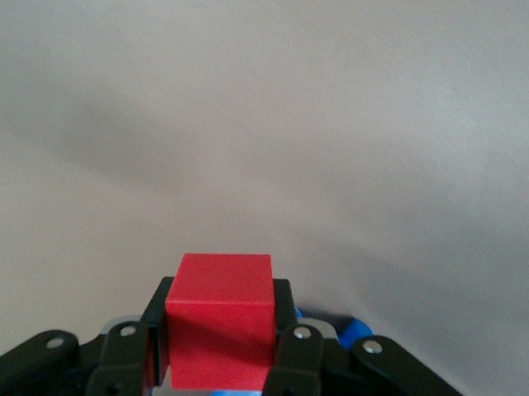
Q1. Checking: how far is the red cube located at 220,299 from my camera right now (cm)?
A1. It's 12.3 centimeters away.

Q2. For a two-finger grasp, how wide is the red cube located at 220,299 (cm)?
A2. About 3.4 centimeters.

